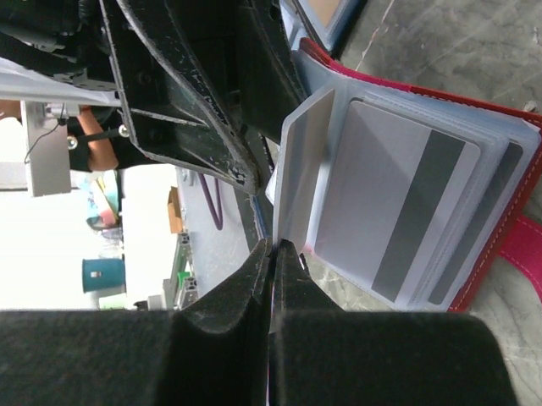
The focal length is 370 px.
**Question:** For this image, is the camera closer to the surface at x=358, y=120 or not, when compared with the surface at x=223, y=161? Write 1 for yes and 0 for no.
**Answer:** 1

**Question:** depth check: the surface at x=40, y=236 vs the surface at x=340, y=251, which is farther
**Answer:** The surface at x=40, y=236

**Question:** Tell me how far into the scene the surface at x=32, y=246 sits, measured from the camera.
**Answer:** 2898 millimeters

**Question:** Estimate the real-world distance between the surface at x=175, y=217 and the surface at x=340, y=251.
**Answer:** 2897 millimeters

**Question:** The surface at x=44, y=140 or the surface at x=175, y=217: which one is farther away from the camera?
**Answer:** The surface at x=175, y=217

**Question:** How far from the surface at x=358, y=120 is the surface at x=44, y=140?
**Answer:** 1070 millimeters

